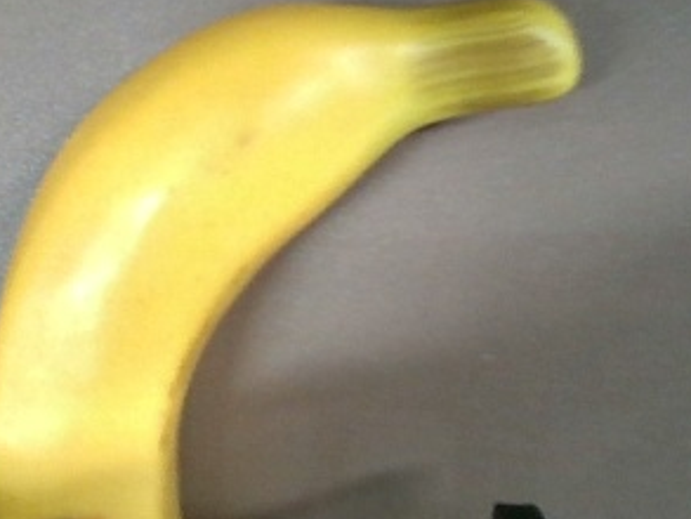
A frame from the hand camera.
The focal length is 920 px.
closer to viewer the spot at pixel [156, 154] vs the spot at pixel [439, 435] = the spot at pixel [156, 154]
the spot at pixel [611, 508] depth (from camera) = 174 millimetres
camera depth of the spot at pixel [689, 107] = 163 millimetres
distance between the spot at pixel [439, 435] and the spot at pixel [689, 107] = 74 millimetres
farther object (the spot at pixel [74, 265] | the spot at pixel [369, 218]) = the spot at pixel [369, 218]
